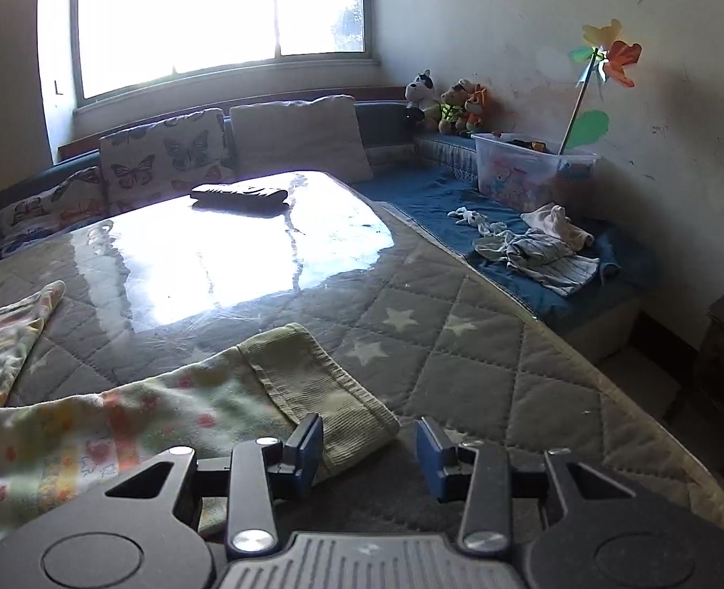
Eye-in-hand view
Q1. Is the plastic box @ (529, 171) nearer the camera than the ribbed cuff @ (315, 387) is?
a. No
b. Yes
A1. a

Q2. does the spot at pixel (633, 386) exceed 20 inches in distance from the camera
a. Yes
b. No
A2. a

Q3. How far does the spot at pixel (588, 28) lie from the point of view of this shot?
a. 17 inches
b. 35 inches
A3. b

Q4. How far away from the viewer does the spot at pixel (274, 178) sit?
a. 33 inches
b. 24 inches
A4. b

